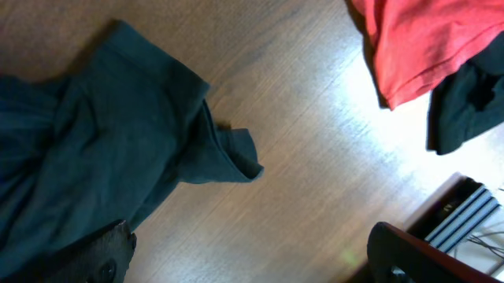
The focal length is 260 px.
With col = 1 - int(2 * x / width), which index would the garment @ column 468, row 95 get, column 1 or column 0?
Column 0.

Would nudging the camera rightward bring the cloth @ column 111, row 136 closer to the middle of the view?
No.

